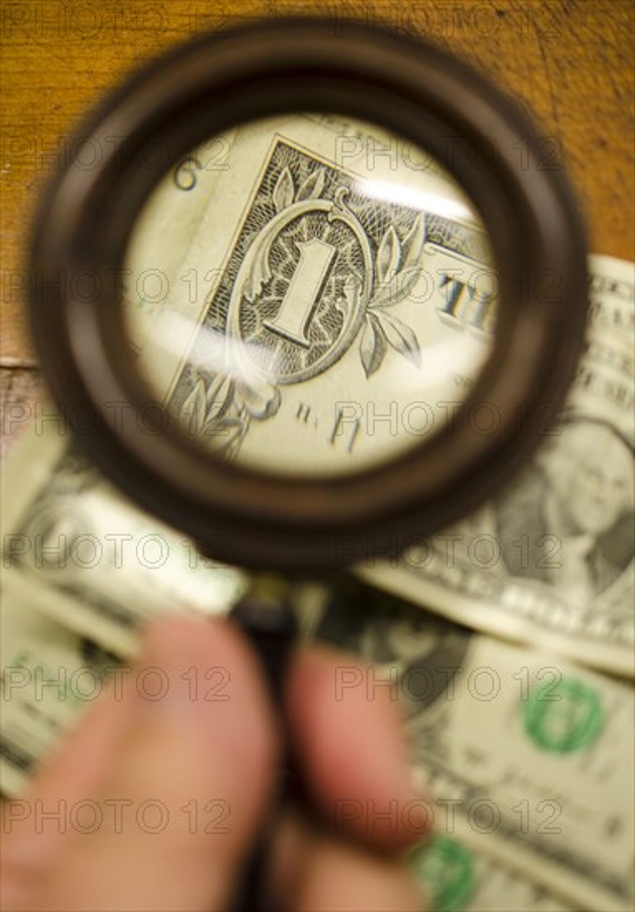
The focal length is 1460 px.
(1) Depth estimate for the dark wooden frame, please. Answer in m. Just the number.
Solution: 0.182
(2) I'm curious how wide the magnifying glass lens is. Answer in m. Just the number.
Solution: 0.056
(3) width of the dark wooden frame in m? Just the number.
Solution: 0.067
